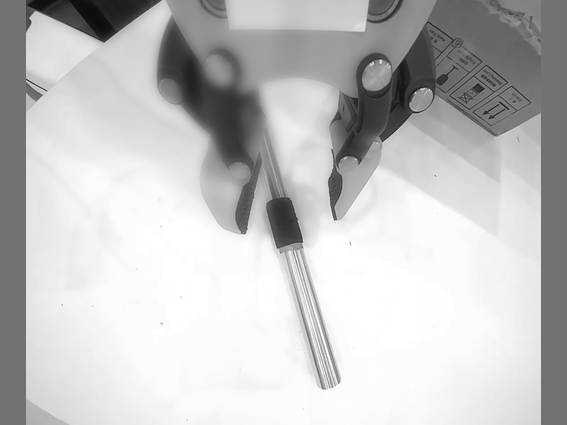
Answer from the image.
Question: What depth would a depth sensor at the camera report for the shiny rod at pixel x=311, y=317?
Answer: 12.9 centimetres

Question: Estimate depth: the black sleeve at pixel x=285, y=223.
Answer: 14.0 centimetres

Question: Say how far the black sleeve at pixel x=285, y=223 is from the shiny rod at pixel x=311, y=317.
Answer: 6.1 centimetres

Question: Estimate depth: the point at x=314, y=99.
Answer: 19.7 centimetres

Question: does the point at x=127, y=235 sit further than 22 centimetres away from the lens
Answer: no

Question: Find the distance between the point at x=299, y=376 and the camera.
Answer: 13.2 centimetres

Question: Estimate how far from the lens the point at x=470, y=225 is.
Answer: 20.1 centimetres

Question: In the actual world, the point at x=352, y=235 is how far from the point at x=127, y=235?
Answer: 15.9 centimetres

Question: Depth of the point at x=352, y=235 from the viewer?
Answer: 16.8 centimetres

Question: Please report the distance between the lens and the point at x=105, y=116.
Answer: 14.8 centimetres

